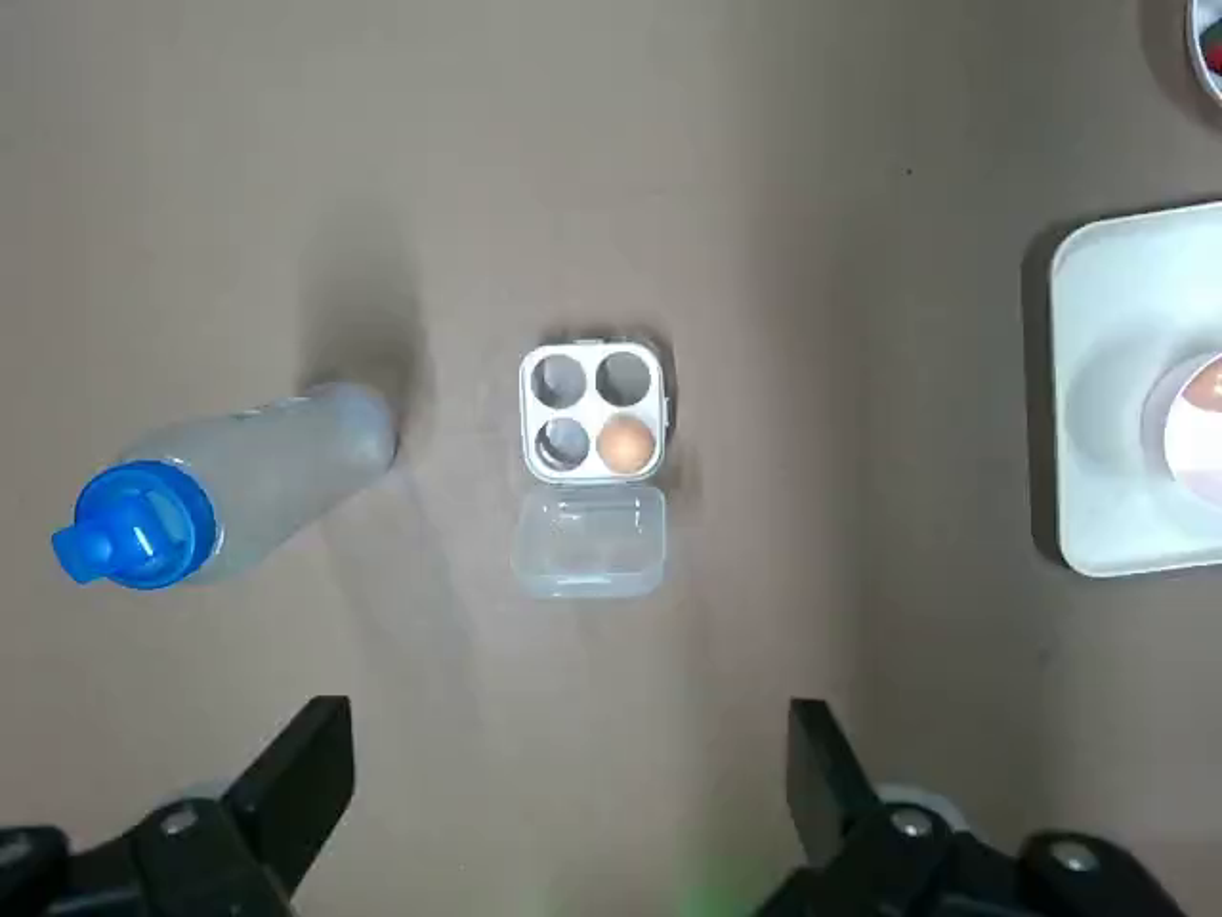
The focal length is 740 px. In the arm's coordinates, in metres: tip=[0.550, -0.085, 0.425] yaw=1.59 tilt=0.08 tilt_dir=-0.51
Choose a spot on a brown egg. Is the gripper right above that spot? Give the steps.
Brown egg: pixel (625, 440)
Where the gripper would land: (633, 434)
Error right in the picture ≈ -0.006 m
Error up in the picture ≈ -0.004 m
Picture right, in the arm's axes = (cos(yaw), sin(yaw)) = (cos(1.59), sin(1.59)) = (-0.019, 1.000)
Picture up, in the arm's axes = (-sin(yaw), cos(yaw)) = (-1.000, -0.019)
Move = error right × picture right + error up × picture up = -0.006 × (-0.019, 1.000) + (-0.004) × (-1.000, -0.019) = (0.004, -0.006) m
Goal = tip + move = (0.550, -0.085) + (0.004, -0.006) = (0.554, -0.091) m
Length of the move = √(0.004² + (-0.006)²) = 0.007 m
Lined up (within 0.02 m)? 0.007 < 0.02, so yes
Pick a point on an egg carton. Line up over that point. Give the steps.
Egg carton: pixel (579, 383)
Where the gripper would land: (633, 434)
Error right in the picture ≈ -0.041 m
Error up in the picture ≈ 0.035 m
Picture right, in the arm's axes = (cos(yaw), sin(yaw)) = (cos(1.59), sin(1.59)) = (-0.019, 1.000)
Picture up, in the arm's axes = (-sin(yaw), cos(yaw)) = (-1.000, -0.019)
Move = error right × picture right + error up × picture up = -0.041 × (-0.019, 1.000) + 0.035 × (-1.000, -0.019) = (-0.034, -0.042) m
Goal = tip + move = (0.550, -0.085) + (-0.034, -0.042) = (0.516, -0.127) m
Length of the move = √((-0.034)² + (-0.042)²) = 0.054 m
Lined up to begin with (within 0.02 m)? 0.054 ≥ 0.02, so no
